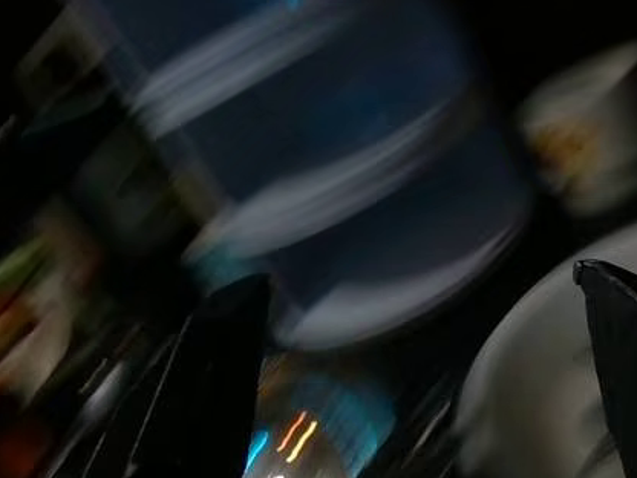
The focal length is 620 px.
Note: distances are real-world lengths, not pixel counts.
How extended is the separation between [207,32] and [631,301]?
0.380 meters

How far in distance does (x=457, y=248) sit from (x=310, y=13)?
0.629 feet

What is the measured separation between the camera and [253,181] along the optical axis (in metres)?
0.464

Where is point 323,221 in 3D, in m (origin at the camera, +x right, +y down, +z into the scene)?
(0.004, -0.013, 0.418)

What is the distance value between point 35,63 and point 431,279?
80.5cm

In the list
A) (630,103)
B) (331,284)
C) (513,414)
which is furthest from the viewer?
(331,284)

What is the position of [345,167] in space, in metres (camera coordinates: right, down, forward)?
(0.018, -0.048, 0.410)

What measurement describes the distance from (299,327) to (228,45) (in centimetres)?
21.7

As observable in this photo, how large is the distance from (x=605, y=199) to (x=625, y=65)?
9.3 cm

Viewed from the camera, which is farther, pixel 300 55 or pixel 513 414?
pixel 300 55

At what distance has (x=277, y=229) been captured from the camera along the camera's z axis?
436 mm

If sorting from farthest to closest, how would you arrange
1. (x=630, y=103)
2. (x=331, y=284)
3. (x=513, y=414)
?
(x=331, y=284) → (x=630, y=103) → (x=513, y=414)

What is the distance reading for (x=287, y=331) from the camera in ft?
1.607

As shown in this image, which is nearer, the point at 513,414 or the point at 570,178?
the point at 513,414

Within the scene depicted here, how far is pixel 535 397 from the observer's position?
9.90 inches

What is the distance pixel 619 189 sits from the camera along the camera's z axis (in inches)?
15.69

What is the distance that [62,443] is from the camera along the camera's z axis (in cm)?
55.1

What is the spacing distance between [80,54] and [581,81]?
2.354ft

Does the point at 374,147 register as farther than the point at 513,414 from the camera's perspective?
Yes

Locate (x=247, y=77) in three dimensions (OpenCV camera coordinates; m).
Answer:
(-0.045, -0.105, 0.395)

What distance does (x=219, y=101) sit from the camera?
1.375 feet

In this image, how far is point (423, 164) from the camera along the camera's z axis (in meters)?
0.396

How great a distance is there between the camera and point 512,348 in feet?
0.849
